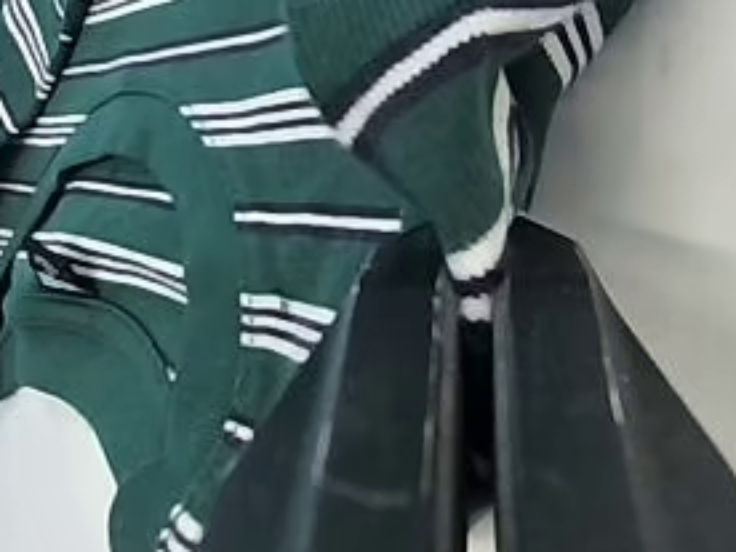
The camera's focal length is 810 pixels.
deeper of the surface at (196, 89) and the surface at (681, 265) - The surface at (196, 89).
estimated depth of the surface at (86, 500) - 240 mm.
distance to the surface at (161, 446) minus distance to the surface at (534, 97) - 100 mm.
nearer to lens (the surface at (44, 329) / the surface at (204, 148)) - The surface at (204, 148).
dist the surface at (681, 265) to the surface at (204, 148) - 129 mm.
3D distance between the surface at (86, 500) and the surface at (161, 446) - 53 mm.
